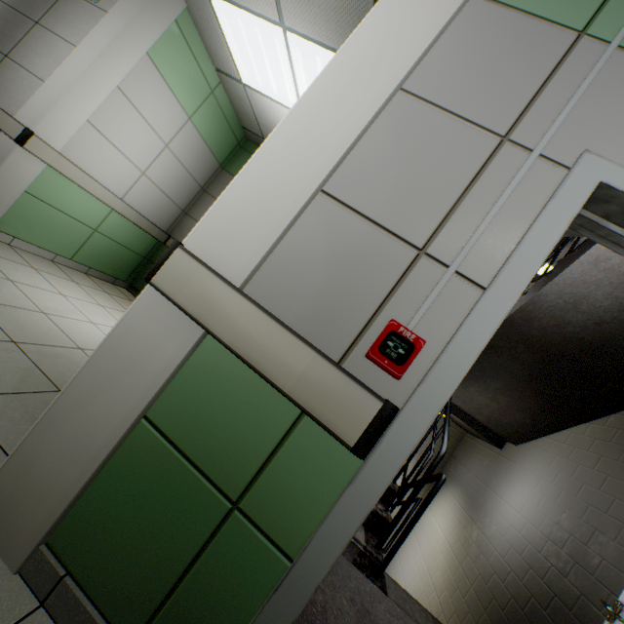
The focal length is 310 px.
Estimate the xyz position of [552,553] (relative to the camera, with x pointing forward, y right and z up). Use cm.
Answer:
(299, 230, -231)

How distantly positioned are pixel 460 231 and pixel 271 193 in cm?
67

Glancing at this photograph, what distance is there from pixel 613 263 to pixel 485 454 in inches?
152

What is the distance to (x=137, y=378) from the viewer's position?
1.06 metres

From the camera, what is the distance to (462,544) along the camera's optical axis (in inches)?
167

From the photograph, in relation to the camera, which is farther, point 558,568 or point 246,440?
point 558,568

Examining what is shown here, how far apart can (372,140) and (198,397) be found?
1.10 meters

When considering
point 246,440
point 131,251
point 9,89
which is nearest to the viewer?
point 246,440

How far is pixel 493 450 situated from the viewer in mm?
5074

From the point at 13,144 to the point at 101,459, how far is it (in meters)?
3.63

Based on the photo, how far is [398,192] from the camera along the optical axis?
1093mm

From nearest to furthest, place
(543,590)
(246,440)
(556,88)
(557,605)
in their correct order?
1. (246,440)
2. (556,88)
3. (557,605)
4. (543,590)

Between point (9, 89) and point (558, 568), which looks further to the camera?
point (9, 89)

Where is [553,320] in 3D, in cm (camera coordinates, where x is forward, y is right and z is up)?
(320, 248, -9)

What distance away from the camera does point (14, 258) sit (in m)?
3.19

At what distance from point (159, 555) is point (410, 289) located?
1.15m

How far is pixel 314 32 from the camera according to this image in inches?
106

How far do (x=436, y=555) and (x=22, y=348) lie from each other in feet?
18.6

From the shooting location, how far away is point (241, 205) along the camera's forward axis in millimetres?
1140

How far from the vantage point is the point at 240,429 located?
3.30ft

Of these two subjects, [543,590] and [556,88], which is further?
[543,590]

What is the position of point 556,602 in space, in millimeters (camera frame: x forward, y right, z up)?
(2664, 2085, -2477)

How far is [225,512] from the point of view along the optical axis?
961mm
